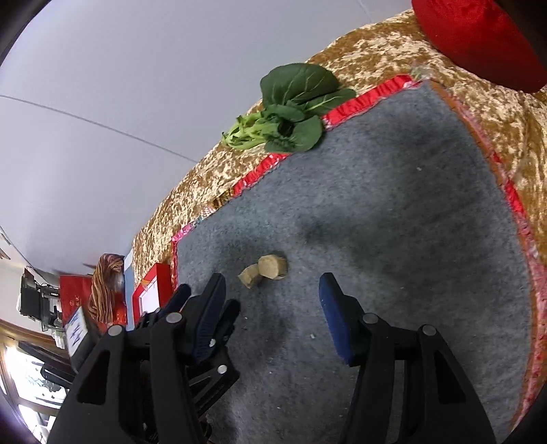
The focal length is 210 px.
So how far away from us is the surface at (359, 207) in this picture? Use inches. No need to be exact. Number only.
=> 6
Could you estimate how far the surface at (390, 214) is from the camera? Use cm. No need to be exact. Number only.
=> 13
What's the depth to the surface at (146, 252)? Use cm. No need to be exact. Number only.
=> 48
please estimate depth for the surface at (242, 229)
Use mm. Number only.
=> 234
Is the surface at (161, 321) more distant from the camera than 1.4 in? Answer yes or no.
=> yes
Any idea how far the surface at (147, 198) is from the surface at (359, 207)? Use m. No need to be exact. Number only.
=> 0.46
